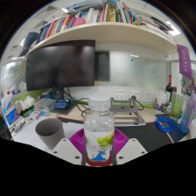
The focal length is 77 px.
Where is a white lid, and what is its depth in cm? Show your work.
Location: (100, 104)
Endpoints: (88, 103), (110, 103)
Size in the image = 110 − 88 = 22 px
Actual size ≈ 3.1 cm
Distance = focal length × actual size / size in the image = 77 × 3.1 / 22 = 10.9 cm
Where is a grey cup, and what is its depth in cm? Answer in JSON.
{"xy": [50, 132], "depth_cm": 19.1}
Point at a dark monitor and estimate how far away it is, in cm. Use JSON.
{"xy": [61, 65], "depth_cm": 41.6}
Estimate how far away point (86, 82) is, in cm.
48.1
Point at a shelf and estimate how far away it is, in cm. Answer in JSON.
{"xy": [96, 33], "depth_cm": 30.9}
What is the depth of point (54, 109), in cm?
45.1
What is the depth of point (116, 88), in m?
0.517
